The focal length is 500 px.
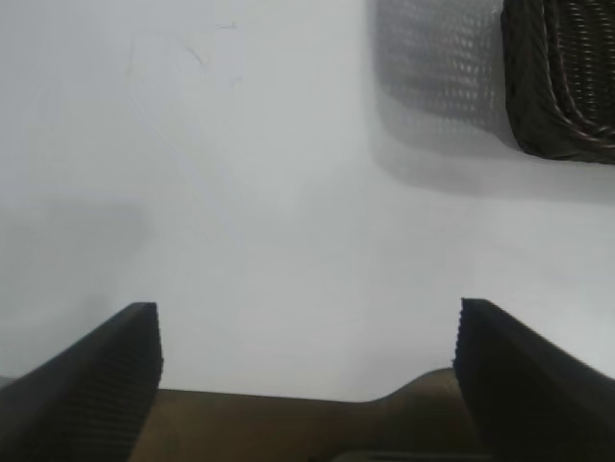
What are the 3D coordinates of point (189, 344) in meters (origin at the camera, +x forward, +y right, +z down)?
(0.302, -0.075, 0.076)

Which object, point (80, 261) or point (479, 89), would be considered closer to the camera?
point (80, 261)

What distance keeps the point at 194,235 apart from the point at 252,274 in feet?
0.150

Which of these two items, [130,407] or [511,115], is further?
[511,115]

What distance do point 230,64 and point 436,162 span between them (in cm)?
16.3

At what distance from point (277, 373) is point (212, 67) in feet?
0.708

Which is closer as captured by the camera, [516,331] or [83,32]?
[516,331]

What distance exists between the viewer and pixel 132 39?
14.14 inches

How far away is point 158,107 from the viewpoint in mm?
345

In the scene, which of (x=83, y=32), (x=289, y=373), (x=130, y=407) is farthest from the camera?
(x=83, y=32)

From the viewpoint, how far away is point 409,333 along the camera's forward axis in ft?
1.028

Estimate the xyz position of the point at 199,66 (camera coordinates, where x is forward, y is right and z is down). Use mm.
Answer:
(357, -82, -109)

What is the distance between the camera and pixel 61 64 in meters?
0.349

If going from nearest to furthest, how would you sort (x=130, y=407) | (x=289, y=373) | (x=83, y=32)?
(x=130, y=407), (x=289, y=373), (x=83, y=32)

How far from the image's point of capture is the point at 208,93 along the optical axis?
0.352 meters

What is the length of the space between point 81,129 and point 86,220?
0.065 meters

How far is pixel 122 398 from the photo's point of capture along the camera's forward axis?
9.2 cm

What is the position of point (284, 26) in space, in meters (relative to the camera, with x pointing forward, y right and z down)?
(0.372, -0.021, -0.143)

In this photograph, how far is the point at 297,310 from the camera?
0.312m

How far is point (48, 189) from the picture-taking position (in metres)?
0.323

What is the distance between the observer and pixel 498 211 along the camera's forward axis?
0.341 meters

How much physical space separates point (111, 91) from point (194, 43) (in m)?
0.068
